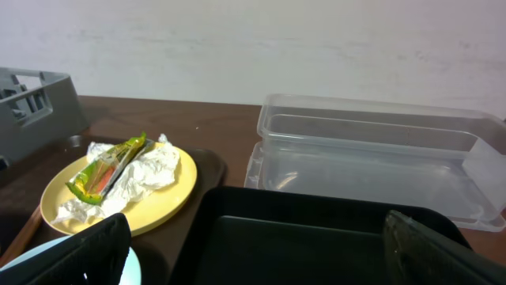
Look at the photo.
fingertips to the yellow plate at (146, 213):
25.6 cm
forward distance from the gripper tips along the approach axis to the black tray at (269, 237):
14.9 cm
the black tray at (269, 237) sideways correction:
2.1 cm to the right
wrist image vertical delta from the gripper axis to the black tray at (269, 237):
14.9 cm down
